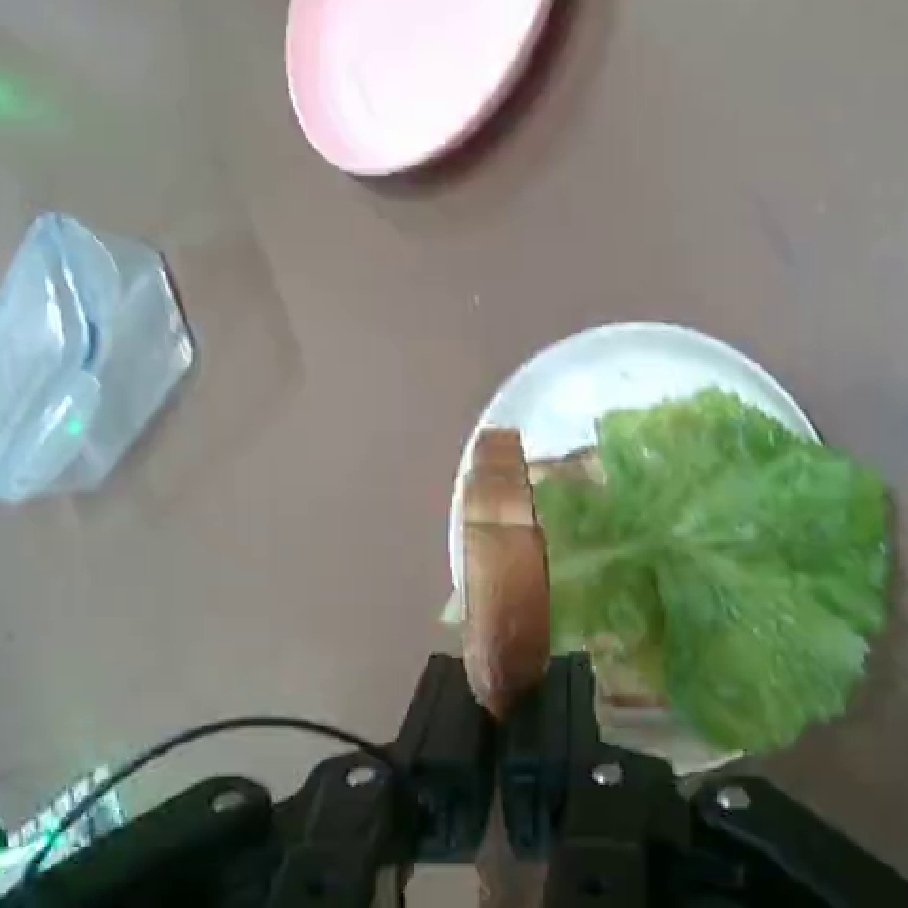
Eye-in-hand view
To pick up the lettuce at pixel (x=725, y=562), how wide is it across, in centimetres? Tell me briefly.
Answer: Close to 13.1 centimetres.
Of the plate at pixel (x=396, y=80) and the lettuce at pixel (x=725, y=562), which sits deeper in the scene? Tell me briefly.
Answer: The more distant is the plate.
